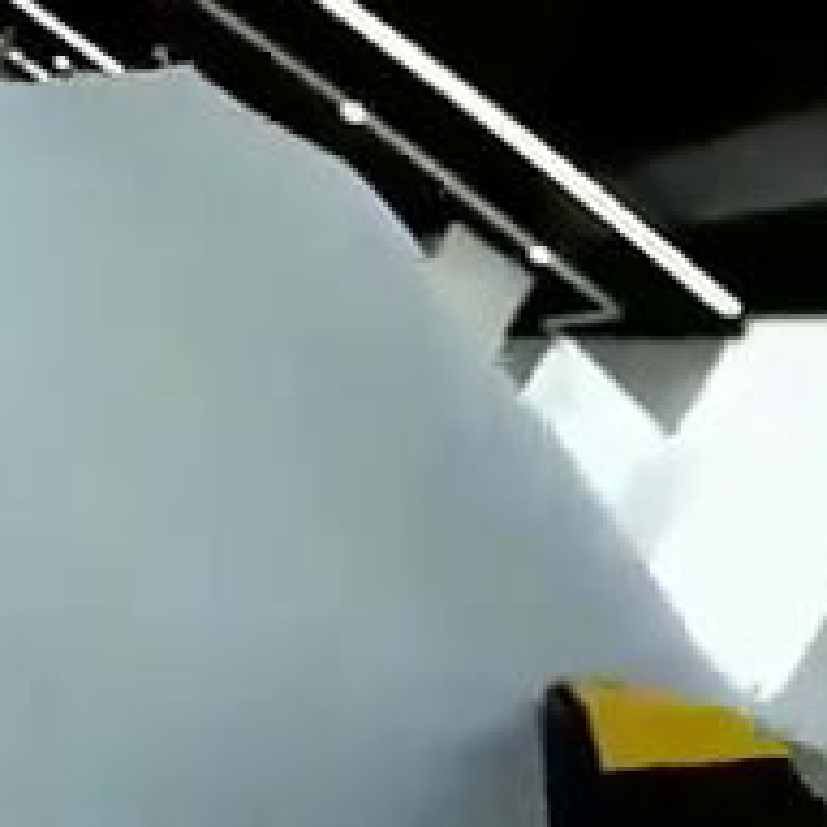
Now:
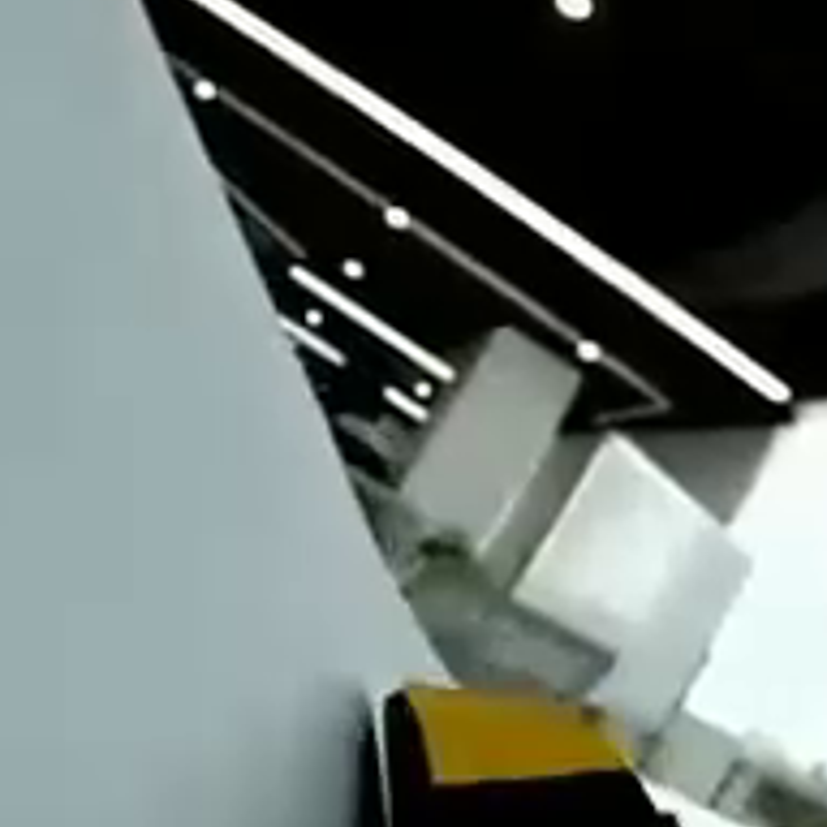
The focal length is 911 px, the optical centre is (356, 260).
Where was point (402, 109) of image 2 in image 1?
[368, 9]
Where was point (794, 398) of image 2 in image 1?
[745, 313]
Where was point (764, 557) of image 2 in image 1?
[708, 471]
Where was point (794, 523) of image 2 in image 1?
[740, 437]
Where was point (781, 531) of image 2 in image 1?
[726, 445]
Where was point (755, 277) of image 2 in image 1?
[712, 193]
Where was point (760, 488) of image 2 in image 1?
[706, 401]
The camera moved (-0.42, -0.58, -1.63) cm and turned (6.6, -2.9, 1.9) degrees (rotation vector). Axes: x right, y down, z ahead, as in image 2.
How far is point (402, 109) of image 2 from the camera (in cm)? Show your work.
In image 1: (368, 9)
Lens distortion: small
Corrected for the turn = (368, 9) rotated by (-6.6, 2.9, -1.9) degrees = (407, 118)
Disparity in y = 118 - 109 = 9 px, too small to triangulate
Depth ~ 447.9 cm
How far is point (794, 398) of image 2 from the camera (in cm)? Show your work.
In image 1: (745, 313)
Lens distortion: too large to triangulate
Depth ~ 470.4 cm
